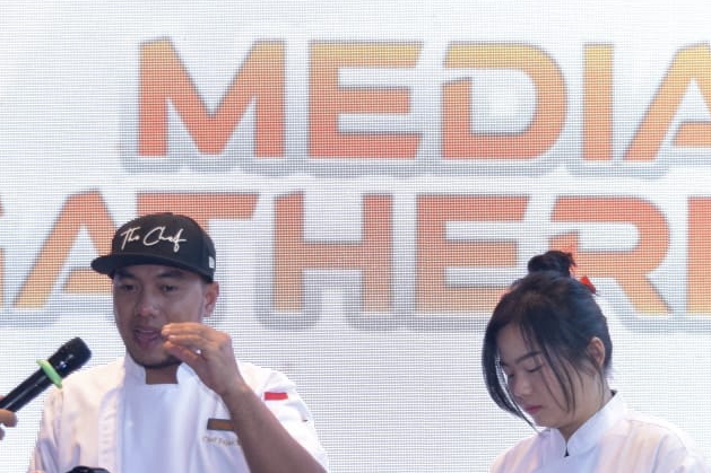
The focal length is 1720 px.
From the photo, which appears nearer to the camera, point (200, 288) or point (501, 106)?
point (200, 288)

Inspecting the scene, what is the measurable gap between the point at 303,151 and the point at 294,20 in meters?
0.30

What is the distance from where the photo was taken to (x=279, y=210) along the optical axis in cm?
386

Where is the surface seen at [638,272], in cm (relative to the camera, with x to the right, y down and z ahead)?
(63, 8, 384)

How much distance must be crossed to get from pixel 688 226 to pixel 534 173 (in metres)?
0.37

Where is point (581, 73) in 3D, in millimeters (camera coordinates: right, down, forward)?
(508, -365, 3883)

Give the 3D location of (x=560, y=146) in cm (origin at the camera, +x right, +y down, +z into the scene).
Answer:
(46, -20, 387)

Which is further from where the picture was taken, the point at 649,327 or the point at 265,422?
the point at 649,327

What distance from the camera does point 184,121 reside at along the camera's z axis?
12.7 ft

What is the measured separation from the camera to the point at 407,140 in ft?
12.7

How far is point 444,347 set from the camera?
3.85 meters

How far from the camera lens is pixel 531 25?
389 cm

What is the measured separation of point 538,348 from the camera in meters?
2.68

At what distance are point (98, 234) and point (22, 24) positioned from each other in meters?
0.51

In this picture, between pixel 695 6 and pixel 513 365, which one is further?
pixel 695 6

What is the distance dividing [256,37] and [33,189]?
60cm

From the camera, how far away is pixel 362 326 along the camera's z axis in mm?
3855

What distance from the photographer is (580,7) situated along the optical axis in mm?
3898

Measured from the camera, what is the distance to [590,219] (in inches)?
152

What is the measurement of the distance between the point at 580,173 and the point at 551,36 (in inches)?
12.4

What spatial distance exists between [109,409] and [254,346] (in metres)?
0.92
